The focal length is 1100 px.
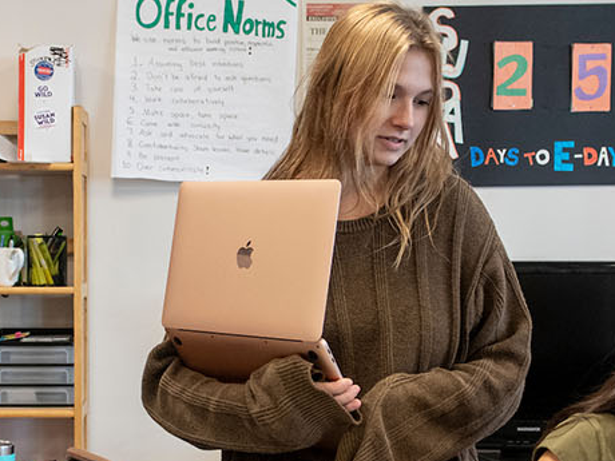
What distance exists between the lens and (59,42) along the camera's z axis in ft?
10.3

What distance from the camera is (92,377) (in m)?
3.10

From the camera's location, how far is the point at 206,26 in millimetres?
3117

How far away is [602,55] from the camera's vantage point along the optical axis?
3144mm

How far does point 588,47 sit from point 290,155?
1.71m

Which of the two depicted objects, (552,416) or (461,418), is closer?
(461,418)

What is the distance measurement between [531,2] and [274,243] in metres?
1.94

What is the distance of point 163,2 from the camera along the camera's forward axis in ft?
10.2

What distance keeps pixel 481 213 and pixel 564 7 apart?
1663 mm

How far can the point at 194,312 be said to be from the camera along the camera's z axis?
1.55 metres

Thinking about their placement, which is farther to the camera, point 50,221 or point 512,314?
point 50,221

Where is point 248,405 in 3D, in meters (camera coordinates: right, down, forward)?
(-0.08, 0.23, 1.45)

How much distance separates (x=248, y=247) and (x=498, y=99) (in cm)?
179

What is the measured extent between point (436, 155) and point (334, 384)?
41cm

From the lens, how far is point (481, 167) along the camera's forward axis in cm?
315

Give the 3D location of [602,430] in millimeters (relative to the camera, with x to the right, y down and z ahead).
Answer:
(376, 257, 1404)

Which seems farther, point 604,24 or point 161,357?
point 604,24

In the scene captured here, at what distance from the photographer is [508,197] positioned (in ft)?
10.4

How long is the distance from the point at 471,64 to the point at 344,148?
5.30 ft

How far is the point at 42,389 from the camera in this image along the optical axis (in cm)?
291

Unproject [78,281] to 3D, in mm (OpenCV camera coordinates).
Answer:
(-606, 136, 2899)
